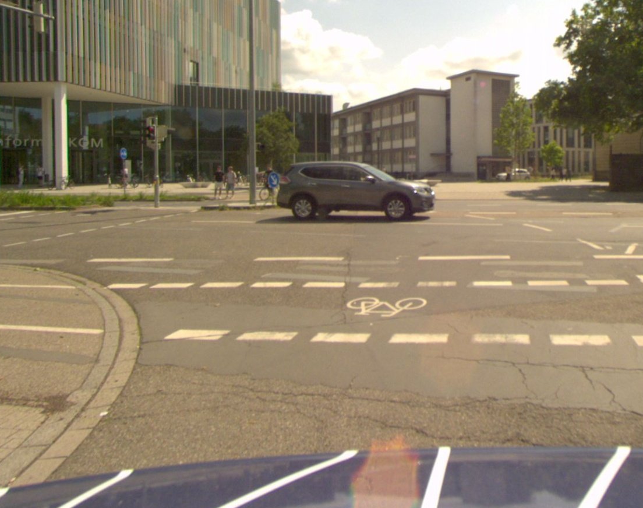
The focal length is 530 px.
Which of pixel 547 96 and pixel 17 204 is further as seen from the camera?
pixel 547 96

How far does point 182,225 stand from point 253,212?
138 inches

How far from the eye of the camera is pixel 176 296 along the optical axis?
25.7ft

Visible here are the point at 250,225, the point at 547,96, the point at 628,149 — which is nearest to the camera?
the point at 250,225

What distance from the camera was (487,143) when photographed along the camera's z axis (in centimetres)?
5927

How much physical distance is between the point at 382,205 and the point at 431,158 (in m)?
52.4

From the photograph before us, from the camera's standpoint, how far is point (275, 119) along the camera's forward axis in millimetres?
40656

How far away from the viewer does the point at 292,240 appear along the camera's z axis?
1255 centimetres

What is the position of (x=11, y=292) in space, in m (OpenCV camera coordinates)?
(-4.16, 0.45, 8.84)

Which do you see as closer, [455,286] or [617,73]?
[455,286]

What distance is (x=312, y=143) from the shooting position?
61.9 metres

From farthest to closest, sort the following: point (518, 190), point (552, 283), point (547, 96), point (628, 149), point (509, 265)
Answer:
1. point (628, 149)
2. point (518, 190)
3. point (547, 96)
4. point (509, 265)
5. point (552, 283)

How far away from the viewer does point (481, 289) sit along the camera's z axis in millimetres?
7242

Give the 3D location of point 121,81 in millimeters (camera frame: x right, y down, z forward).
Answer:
(-16589, -15064, 49538)

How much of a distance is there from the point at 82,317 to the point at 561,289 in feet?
19.6

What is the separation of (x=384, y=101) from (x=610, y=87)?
155 ft

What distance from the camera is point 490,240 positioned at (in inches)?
465

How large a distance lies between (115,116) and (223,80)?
1489cm

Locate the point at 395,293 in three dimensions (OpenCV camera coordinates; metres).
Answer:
(1.02, 0.52, 7.05)

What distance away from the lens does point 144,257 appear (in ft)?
37.5

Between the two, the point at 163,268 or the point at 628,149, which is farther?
the point at 628,149

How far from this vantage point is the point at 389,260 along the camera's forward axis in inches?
374

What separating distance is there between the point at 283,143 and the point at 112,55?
19.2 metres
